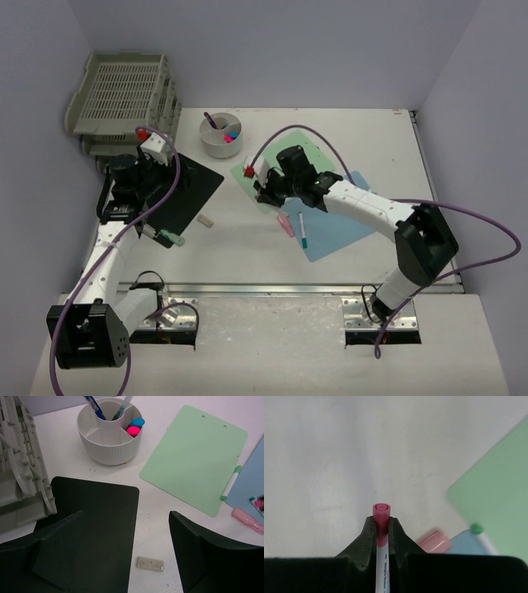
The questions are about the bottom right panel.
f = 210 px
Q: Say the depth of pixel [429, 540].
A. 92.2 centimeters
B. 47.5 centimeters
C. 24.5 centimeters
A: C. 24.5 centimeters
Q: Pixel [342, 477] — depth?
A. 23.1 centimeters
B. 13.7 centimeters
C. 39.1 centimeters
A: A. 23.1 centimeters
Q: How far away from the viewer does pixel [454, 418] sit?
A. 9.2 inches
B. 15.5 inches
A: A. 9.2 inches
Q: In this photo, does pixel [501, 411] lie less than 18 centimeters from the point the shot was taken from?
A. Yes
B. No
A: B. No
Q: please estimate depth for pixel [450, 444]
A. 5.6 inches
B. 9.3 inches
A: B. 9.3 inches
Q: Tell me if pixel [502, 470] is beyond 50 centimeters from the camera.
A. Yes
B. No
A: B. No
